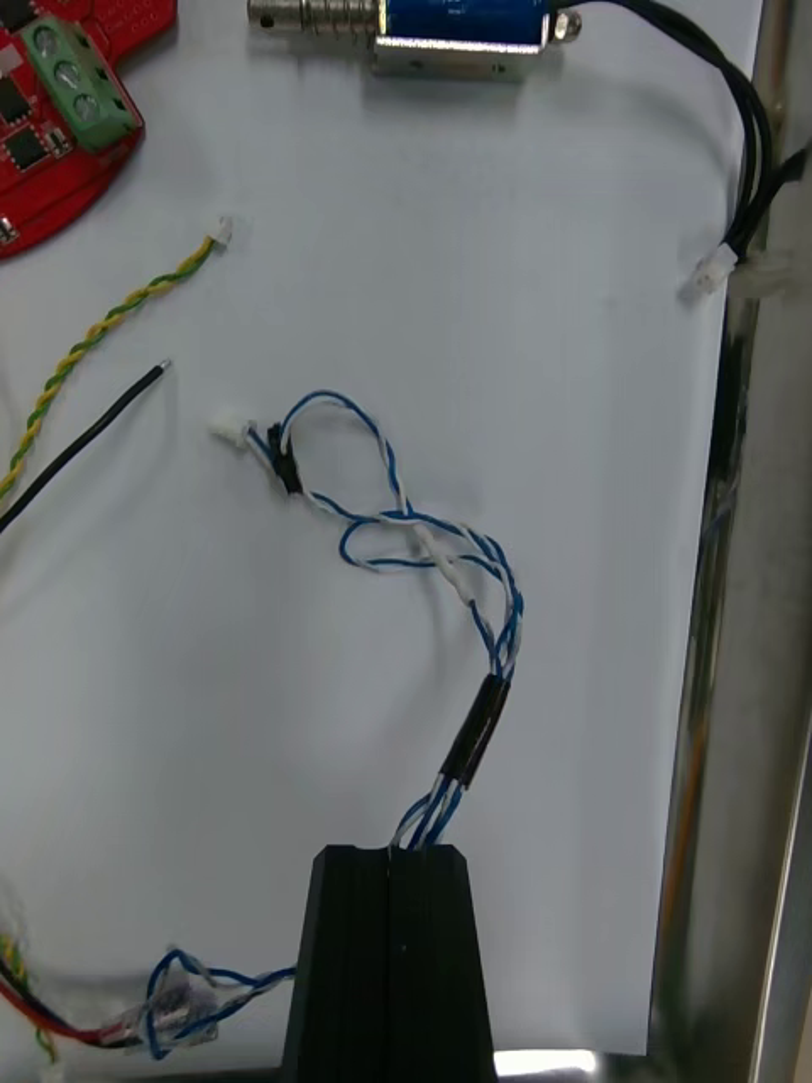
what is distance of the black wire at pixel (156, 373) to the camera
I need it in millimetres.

around 134 millimeters

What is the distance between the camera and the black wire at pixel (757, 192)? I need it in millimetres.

around 132 millimeters

